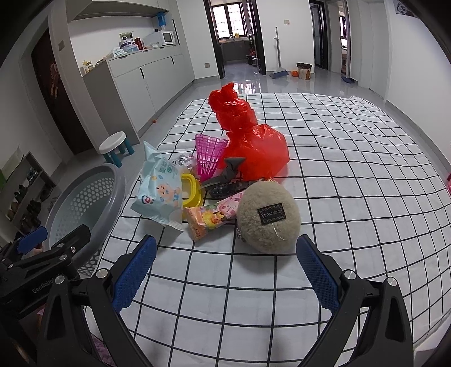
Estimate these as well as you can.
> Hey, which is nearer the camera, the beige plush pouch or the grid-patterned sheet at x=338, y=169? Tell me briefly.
The beige plush pouch is in front.
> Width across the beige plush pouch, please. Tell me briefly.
My estimate is 6 centimetres.
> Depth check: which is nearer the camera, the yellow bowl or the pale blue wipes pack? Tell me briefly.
Pretty sure it's the pale blue wipes pack.
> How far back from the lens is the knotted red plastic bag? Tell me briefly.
About 21 centimetres from the camera.
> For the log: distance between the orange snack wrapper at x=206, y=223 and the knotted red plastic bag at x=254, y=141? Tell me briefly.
It comes to 12 centimetres.
